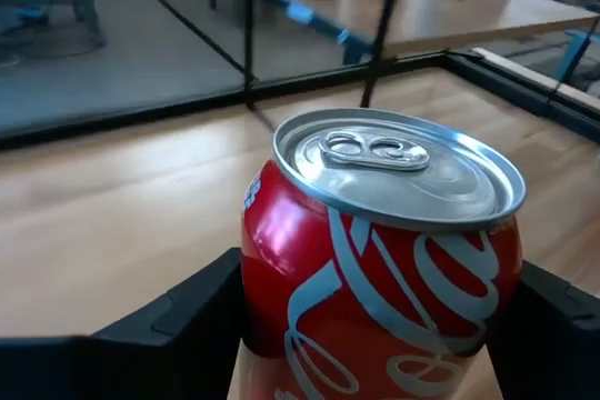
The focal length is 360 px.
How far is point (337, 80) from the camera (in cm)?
54.9
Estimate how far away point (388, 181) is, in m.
0.075
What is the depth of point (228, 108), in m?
0.452
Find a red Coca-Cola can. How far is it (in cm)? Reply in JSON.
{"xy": [380, 242], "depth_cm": 6.5}
